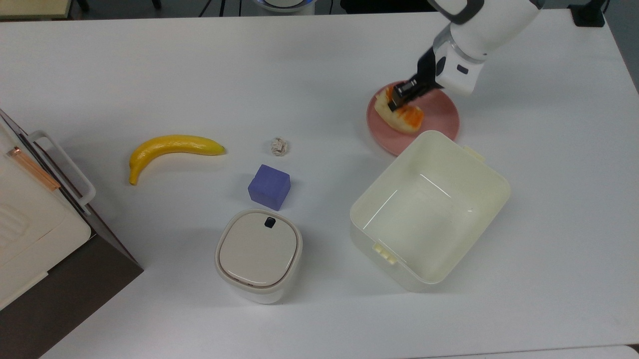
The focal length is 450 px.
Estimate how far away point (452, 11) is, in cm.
68.1
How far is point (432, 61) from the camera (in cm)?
77.8
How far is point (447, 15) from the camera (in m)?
0.696
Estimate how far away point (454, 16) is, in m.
0.683
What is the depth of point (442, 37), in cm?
74.6
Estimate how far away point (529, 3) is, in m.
0.627
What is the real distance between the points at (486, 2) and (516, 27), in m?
0.058
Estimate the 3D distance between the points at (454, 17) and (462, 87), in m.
0.111
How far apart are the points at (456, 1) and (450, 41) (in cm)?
7.3
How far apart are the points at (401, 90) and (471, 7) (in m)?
0.202
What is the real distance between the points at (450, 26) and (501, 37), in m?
0.090
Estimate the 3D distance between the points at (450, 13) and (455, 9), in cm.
1.1
